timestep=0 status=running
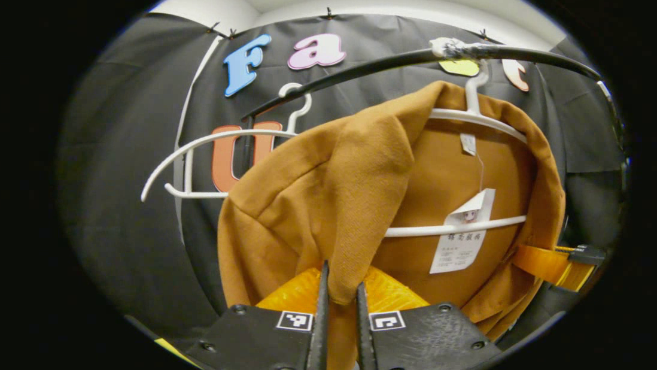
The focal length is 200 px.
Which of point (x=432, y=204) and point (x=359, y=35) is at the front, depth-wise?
point (x=432, y=204)
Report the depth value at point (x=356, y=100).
around 50.3 centimeters
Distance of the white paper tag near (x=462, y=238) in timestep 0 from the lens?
around 12.9 centimeters
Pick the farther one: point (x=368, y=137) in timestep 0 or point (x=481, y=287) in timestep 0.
point (x=481, y=287) in timestep 0
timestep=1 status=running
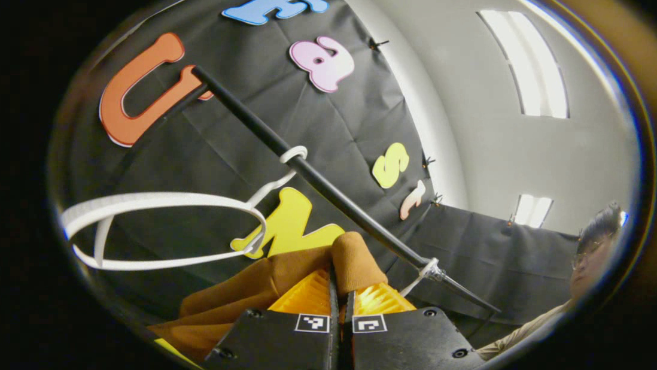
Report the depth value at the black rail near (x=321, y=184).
around 17.9 centimeters
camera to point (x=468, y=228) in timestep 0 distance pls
around 12.5 centimeters
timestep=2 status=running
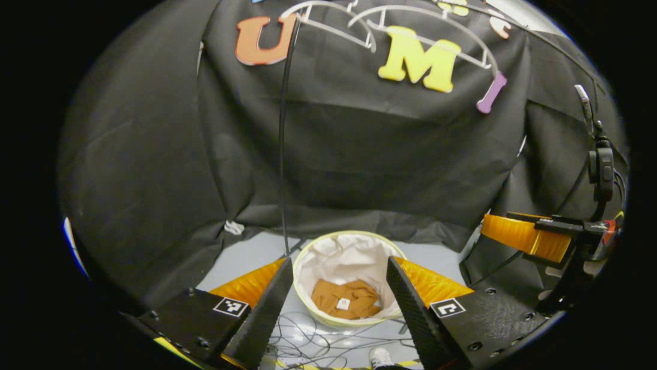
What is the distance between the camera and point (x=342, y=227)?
around 100.2 centimeters
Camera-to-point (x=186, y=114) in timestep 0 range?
around 58.5 centimeters
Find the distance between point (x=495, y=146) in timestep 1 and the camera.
around 137.4 centimeters
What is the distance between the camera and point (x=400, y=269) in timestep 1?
around 86.8 centimeters
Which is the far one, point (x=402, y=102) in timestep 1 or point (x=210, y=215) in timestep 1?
point (x=402, y=102) in timestep 1
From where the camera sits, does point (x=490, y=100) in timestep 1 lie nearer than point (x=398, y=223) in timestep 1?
no
